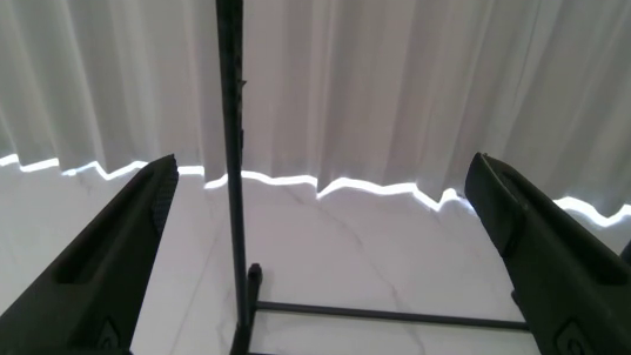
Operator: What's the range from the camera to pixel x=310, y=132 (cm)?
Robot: 133.8
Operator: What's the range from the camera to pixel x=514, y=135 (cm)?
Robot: 131.3
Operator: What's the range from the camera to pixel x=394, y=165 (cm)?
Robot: 140.1
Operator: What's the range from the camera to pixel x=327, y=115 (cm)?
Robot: 128.7
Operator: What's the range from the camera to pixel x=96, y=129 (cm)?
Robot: 129.7
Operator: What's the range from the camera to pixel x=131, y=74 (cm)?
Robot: 124.4
